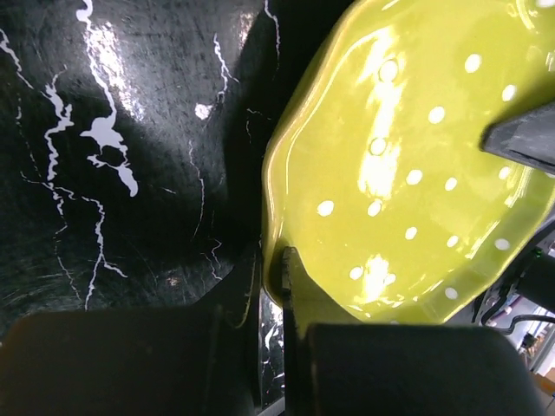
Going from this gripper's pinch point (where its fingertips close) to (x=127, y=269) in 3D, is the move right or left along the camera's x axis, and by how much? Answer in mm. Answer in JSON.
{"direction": "left", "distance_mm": 52}

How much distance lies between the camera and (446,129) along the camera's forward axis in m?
0.160

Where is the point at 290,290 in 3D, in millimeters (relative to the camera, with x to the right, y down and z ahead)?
(3, 22, 94)

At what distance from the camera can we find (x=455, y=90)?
0.151 metres

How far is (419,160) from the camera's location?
16.2cm

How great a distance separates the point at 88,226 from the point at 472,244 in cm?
21.8

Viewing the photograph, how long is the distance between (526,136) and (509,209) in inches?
2.48

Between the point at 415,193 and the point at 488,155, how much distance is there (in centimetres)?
5.3

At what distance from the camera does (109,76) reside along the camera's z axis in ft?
0.302

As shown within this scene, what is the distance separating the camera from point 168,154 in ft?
0.366

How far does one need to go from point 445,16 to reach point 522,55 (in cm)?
6.0

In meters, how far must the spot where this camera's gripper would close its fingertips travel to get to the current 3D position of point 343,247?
0.037

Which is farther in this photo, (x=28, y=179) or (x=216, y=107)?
(x=216, y=107)

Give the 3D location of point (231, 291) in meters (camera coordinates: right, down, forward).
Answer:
(-0.013, 0.022, 0.091)

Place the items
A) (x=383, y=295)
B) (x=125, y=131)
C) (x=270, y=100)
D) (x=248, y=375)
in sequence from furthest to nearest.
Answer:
(x=383, y=295), (x=270, y=100), (x=125, y=131), (x=248, y=375)

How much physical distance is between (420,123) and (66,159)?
0.451 ft

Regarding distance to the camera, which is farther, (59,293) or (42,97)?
(59,293)

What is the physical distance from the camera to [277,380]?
215mm

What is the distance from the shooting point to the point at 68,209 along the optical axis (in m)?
0.101

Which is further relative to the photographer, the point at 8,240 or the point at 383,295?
the point at 383,295

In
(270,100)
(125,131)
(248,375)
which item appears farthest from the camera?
(270,100)

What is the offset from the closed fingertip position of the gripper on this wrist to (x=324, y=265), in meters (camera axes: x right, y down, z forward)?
(0.024, 0.007, 0.015)

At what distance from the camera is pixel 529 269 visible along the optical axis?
419 millimetres

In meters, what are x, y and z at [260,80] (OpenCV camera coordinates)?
(-0.006, -0.046, 0.119)

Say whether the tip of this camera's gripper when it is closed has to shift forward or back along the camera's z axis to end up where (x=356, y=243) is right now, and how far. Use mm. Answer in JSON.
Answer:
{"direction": "forward", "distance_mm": 19}

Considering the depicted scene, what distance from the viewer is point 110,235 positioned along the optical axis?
0.111 metres

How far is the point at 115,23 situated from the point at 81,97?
2.1 centimetres
